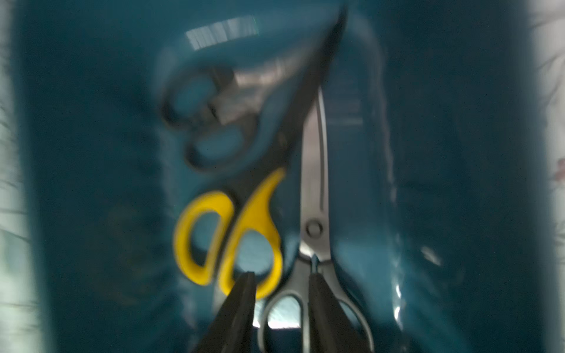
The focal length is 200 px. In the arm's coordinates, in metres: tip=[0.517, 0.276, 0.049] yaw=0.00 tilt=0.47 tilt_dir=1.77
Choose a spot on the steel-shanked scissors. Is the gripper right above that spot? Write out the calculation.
Steel-shanked scissors: at (315, 246)
Spot straight below the gripper: (286, 257)
Gap right in the picture ≈ 0.018 m
Gap up in the picture ≈ 0.008 m
Picture right, in the arm's axes = (cos(yaw), sin(yaw)) = (cos(0.00), sin(0.00)) = (1.000, 0.000)
Picture up, in the arm's axes = (-sin(yaw), cos(yaw)) = (0.000, 1.000)
Move = gap right * picture right + gap up * picture up = 0.018 * (1.000, 0.000) + 0.008 * (0.000, 1.000) = (0.018, 0.008) m
New position = tip + move = (0.517, 0.276) + (0.018, 0.008) = (0.535, 0.284) m
Distance to move = sqrt(0.018^2 + 0.008^2) = 0.01970 m
Lined up (within 0.02 m)? 0.01970 < 0.02, so yes
